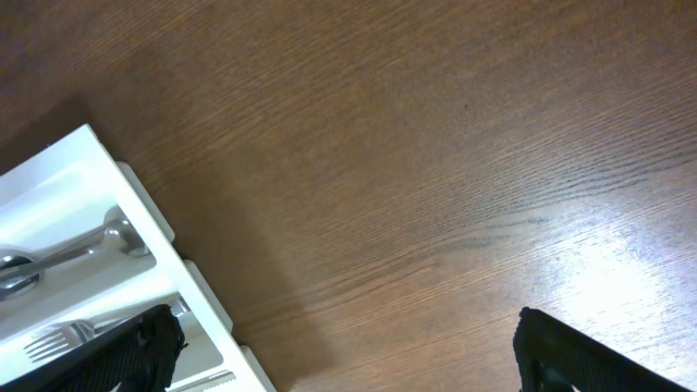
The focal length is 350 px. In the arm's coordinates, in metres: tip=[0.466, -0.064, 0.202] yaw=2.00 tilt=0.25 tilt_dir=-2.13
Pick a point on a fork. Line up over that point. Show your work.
Fork: pixel (73, 332)
Going straight down, the gripper lands at: (381, 182)
Offset right in the image ≈ -0.290 m
Offset up in the image ≈ -0.151 m
Image right, in the arm's axes = (cos(yaw), sin(yaw)) = (cos(2.00), sin(2.00)) = (-0.416, 0.909)
Image up, in the arm's axes = (-sin(yaw), cos(yaw)) = (-0.909, -0.416)
Move = offset right · image right + offset up · image up = -0.290 · (-0.416, 0.909) + (-0.151) · (-0.909, -0.416) = (0.258, -0.201) m
Goal = tip + move = (0.466, -0.064) + (0.258, -0.201) = (0.724, -0.265) m
Distance to move = √(0.258² + (-0.201)²) = 0.327 m
Already lined up (within 0.02 m)? 0.327 ≥ 0.02, so no
